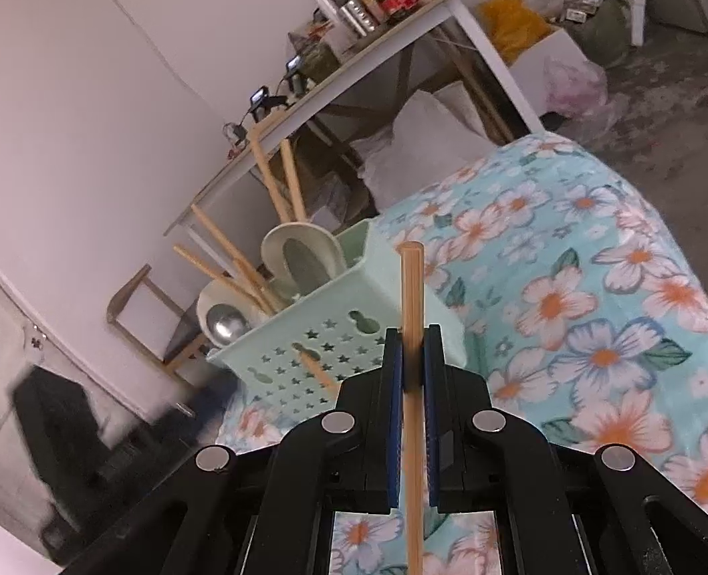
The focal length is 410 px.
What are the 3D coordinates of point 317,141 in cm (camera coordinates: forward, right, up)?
(210.5, -20.9, 77.4)

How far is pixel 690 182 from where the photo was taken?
2.521 feet

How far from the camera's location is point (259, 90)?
4.779ft

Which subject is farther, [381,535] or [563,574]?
[381,535]

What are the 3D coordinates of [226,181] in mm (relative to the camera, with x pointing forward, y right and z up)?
(1174, -394, 308)

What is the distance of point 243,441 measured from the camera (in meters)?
0.446

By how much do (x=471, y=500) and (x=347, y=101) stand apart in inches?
81.89

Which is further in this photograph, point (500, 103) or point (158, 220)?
point (158, 220)

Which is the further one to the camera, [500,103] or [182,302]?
[182,302]

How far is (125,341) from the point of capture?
1.546 metres

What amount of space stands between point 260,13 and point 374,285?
2.292 metres

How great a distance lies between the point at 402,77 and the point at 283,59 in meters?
0.804

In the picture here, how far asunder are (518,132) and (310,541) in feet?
5.746

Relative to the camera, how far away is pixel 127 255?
1679 mm

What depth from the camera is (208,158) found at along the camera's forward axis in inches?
89.55

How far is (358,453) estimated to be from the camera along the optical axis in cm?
8.0

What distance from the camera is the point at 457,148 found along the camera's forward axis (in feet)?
4.675
